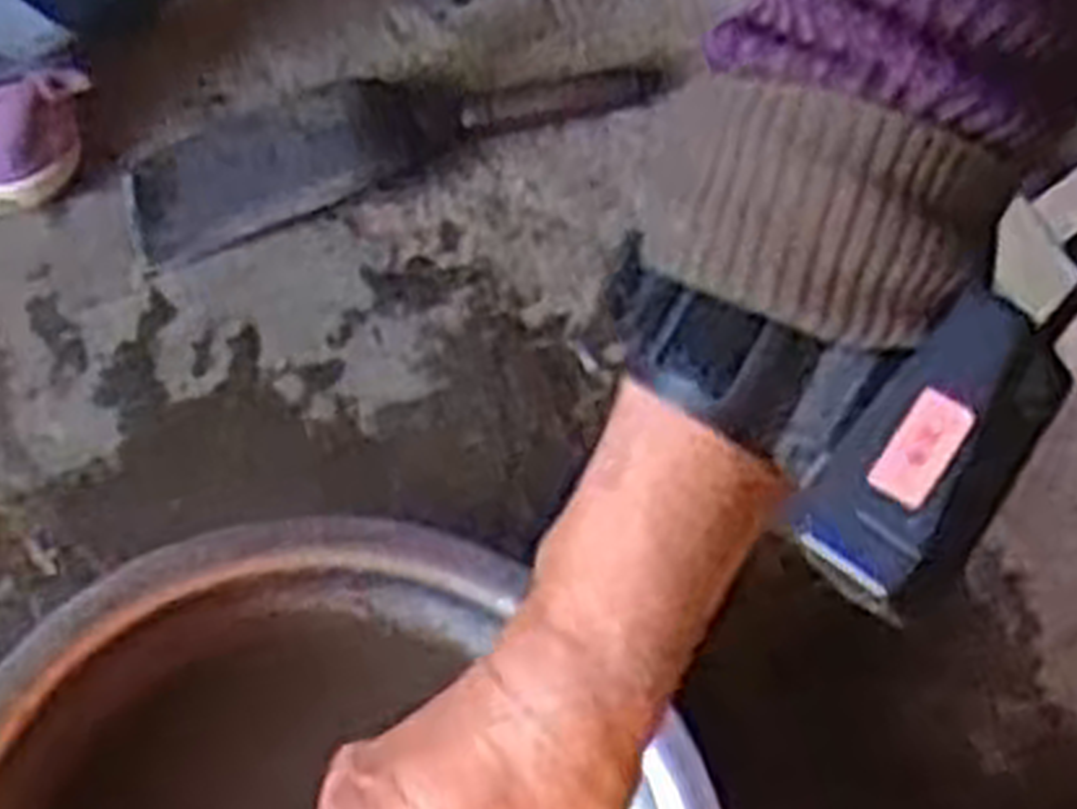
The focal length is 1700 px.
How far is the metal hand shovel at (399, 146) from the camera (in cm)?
77.7
